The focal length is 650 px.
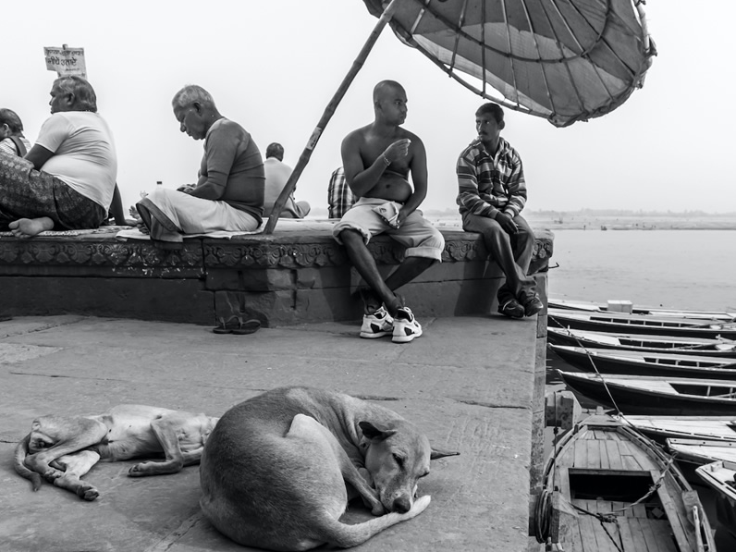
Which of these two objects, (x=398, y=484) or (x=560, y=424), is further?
(x=560, y=424)

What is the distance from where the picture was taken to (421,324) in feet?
17.1

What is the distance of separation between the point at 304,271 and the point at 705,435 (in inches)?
325

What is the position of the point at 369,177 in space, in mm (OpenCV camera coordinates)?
(11, -736, 4857)

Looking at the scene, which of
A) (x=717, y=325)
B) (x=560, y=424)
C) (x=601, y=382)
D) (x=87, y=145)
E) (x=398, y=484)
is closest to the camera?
(x=398, y=484)

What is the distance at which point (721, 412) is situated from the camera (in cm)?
1252

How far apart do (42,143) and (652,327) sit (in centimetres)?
1990

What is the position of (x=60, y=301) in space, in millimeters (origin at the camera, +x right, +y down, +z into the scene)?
(-2546, 215, 5458)

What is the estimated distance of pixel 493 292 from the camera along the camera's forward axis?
225 inches

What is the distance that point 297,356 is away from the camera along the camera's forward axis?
13.3 feet

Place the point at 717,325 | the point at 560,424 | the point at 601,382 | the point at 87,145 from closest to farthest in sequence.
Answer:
the point at 87,145 < the point at 560,424 < the point at 601,382 < the point at 717,325

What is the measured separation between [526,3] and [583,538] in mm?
5003

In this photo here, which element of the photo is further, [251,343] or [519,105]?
[519,105]

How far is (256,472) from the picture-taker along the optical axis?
1711 mm

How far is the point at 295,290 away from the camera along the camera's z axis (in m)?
5.09

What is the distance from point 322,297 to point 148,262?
1.39 meters

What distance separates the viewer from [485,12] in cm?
569

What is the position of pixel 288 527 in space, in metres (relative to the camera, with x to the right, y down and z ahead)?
(-0.20, 0.65, 1.69)

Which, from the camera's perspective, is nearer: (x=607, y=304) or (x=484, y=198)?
(x=484, y=198)

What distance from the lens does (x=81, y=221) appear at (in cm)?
563

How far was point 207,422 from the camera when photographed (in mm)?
2481

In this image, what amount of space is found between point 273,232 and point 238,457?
3618 mm

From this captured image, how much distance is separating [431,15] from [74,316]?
405cm
